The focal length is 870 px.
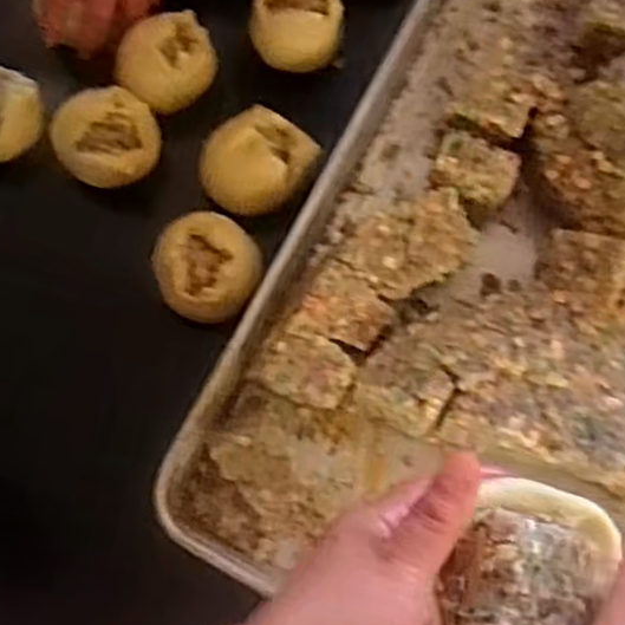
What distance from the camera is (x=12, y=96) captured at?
0.642 m

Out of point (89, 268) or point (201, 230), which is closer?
point (201, 230)

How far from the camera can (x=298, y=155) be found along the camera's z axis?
2.085 ft

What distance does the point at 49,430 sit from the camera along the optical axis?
2.863ft

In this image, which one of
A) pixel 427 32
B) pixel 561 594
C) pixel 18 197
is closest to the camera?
pixel 561 594

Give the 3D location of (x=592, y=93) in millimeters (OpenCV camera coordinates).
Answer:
(183, -144, 584)

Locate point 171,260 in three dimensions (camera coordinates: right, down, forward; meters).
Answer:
(-0.098, -0.036, 0.595)

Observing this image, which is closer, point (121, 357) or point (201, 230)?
point (201, 230)

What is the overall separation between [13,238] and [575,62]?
52.9cm

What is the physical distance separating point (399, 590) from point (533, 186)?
0.386 m

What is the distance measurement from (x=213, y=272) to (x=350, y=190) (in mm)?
130

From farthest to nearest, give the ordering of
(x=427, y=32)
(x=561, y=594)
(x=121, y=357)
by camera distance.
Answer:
(x=121, y=357) > (x=427, y=32) > (x=561, y=594)

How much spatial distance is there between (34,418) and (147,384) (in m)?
0.124

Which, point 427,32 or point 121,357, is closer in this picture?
point 427,32

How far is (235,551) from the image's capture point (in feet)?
1.882

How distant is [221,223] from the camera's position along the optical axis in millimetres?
603

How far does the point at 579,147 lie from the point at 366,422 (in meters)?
0.242

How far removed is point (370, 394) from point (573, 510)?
0.609 feet

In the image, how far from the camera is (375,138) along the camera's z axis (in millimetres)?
673

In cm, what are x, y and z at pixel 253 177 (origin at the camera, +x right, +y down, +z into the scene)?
(-4.3, -9.7, 61.8)

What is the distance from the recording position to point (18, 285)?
84.0 centimetres

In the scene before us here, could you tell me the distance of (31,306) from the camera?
85.1 centimetres

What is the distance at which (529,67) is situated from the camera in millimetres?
635
